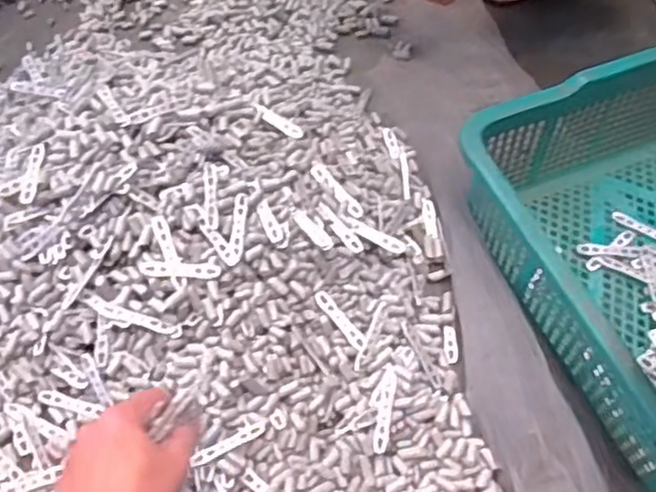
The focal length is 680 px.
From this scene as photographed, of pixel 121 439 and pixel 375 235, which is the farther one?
pixel 375 235

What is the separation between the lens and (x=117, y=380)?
59.1 centimetres

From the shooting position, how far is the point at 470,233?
2.178ft

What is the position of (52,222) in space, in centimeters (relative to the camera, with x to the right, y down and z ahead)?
(-24.8, -2.1, 60.5)

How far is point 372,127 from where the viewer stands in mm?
777

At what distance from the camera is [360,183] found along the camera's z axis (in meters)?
0.700

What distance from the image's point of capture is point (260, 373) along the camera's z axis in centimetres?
59.0

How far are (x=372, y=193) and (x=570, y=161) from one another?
0.233 metres

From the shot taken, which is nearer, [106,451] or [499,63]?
[106,451]

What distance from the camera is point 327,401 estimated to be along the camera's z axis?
596mm

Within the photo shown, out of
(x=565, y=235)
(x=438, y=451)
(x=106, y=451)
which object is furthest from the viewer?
(x=565, y=235)

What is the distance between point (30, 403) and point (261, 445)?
211 mm

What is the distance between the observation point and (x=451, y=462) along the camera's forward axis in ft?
1.881

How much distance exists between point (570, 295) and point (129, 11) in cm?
67.7

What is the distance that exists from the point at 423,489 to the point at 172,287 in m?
0.272

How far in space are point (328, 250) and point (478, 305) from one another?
147 mm

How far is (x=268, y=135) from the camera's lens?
687 mm

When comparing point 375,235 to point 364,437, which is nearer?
point 364,437

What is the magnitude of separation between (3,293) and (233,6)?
484mm

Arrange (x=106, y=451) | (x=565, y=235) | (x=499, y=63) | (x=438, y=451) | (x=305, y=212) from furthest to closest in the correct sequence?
(x=499, y=63) > (x=565, y=235) > (x=305, y=212) > (x=438, y=451) > (x=106, y=451)

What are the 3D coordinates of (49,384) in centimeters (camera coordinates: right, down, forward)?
(-25.0, 12.5, 60.2)

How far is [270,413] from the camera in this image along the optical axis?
1.911ft

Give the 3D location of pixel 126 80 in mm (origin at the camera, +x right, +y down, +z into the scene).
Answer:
(-215, -176, 720)
